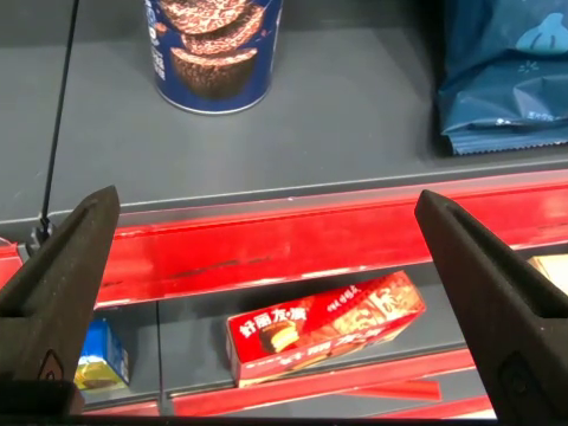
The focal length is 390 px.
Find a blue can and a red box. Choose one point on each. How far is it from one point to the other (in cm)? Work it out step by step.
Blue can: pixel (212, 34), depth ≈ 18.1 cm
Red box: pixel (311, 329), depth ≈ 45.3 cm
Offset in the image plane ≈ 24.1 cm
Depth offset = 45.3 − 18.1 = 27.2 cm
Straight-line distance = √(offset in the image plane² + depth offset²) = √(24.1² + 27.2²) = 36.3 cm
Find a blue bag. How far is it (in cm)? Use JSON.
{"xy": [533, 89], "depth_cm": 17.6}
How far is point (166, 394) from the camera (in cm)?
50.9
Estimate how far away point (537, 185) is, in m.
0.198
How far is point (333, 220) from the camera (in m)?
0.184
